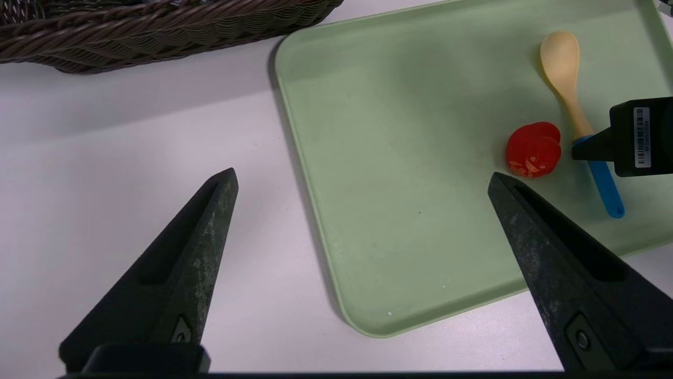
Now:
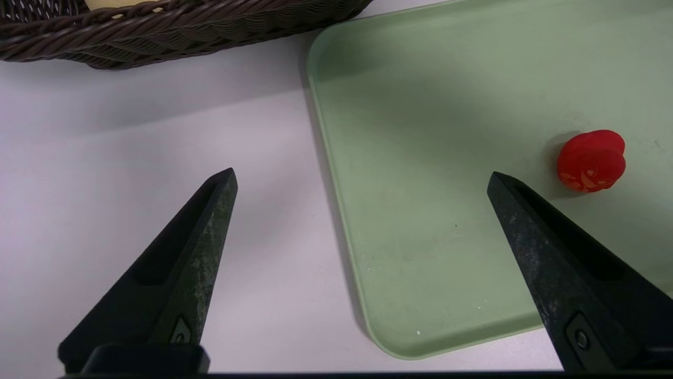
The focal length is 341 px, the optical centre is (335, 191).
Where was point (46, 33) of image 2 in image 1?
[20, 36]
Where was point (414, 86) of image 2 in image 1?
[376, 86]
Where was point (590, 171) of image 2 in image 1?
[532, 158]
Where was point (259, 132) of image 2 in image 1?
[232, 132]
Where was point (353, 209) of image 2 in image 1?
[324, 201]
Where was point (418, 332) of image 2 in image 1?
[390, 313]
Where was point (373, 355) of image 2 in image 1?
[349, 338]
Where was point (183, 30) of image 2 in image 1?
[156, 35]
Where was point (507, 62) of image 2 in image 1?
[458, 64]
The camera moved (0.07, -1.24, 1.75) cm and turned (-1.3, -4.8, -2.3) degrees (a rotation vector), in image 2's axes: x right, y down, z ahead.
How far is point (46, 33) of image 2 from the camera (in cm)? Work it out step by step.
In image 1: (20, 36)
Lens distortion: small
Without the rotation = (20, 36) rotated by (1.3, 4.8, 2.3) degrees = (72, 26)
Shift in x = 72 - 46 = 26 px
Pixels from centre = 72 - 335 = -263 px
Depth = (focal length × move right - pixels from centre × move ahead) / shift = (341 × 0.07 - (-263) × 1.75) / 26 = (23.87 - (-460.25)) / 26 = 484.12 / 26 = 18.6 cm
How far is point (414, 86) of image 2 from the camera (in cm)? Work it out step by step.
In image 1: (376, 86)
Lens distortion: small
Without the rotation = (376, 86) rotated by (1.3, 4.8, 2.3) degrees = (410, 78)
Shift in y = 78 - 86 = -8 px, too small to triangulate
Estimated depth ≈ 28.2 cm
